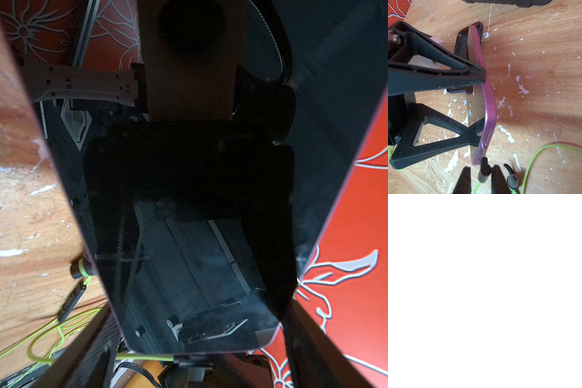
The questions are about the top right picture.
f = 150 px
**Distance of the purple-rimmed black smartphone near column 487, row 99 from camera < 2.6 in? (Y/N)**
N

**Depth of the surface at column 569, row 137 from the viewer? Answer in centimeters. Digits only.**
15.9

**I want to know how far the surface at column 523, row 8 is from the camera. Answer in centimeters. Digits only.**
25.6

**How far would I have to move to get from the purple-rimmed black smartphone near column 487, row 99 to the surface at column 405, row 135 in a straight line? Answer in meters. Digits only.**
0.104

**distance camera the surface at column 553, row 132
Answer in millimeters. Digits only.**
169

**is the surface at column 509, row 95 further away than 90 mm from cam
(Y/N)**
Y

